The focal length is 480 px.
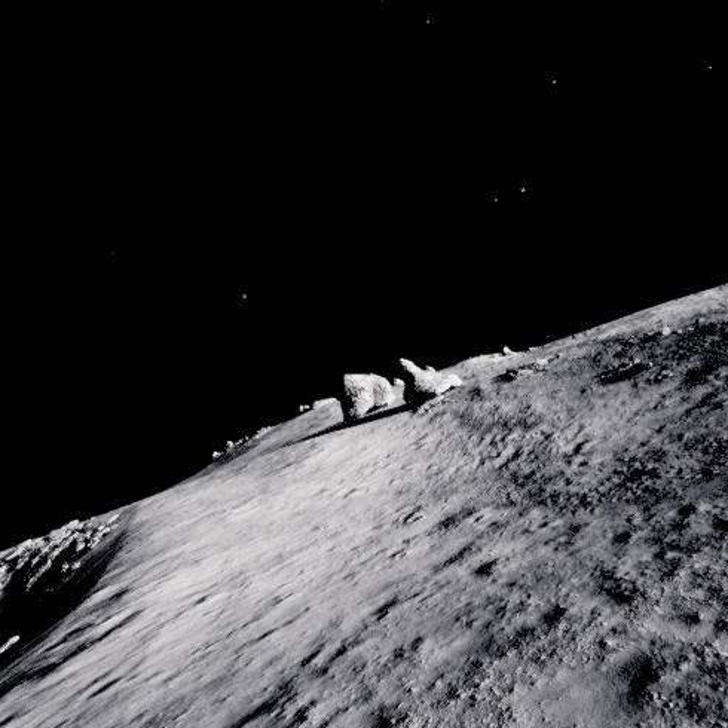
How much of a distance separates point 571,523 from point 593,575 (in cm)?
486

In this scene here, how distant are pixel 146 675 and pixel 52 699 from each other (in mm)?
2897

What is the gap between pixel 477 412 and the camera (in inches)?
1754

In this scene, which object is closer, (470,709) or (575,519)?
(470,709)

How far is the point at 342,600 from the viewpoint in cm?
1269

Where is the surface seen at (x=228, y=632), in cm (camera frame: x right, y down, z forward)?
(-372, 735, 1297)

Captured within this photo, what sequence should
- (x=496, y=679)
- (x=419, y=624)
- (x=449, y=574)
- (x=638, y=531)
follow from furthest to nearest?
(x=449, y=574) > (x=638, y=531) > (x=419, y=624) > (x=496, y=679)

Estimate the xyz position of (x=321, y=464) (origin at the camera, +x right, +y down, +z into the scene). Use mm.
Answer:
(-3972, 9446, 44111)

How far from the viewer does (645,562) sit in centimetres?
861

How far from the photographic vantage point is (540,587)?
9.14m

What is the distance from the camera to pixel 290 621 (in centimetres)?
1231

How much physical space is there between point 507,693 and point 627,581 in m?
3.41

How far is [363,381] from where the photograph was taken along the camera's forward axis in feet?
222

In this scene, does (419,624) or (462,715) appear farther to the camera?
(419,624)

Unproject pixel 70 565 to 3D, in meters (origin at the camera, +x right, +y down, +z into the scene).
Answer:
(-24.23, 16.73, 38.92)

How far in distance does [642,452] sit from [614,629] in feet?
50.5

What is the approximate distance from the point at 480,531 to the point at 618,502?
4.46 meters

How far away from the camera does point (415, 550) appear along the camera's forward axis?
53.4 feet

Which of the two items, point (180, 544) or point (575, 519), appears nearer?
point (575, 519)

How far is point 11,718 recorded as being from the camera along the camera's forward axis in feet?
37.9

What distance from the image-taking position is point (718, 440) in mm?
16717

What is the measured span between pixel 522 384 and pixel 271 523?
29.0 metres

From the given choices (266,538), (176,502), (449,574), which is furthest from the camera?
(176,502)
